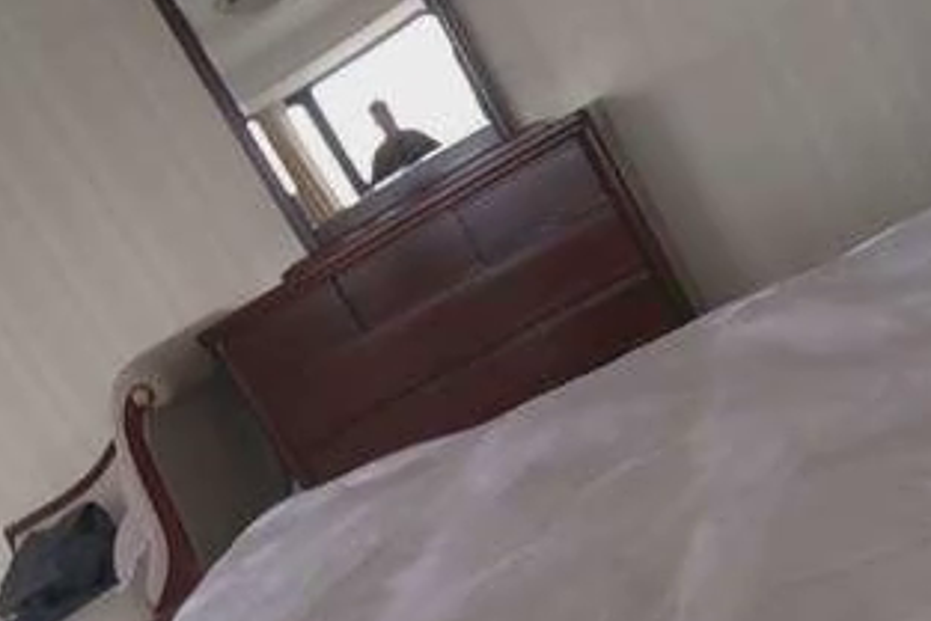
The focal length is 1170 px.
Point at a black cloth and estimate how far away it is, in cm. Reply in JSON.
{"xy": [60, 571], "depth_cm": 317.2}
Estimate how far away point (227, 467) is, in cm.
317.5
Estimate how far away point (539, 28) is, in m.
3.092
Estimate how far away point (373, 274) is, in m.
2.890
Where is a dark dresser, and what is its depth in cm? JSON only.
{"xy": [516, 274], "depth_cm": 285.8}
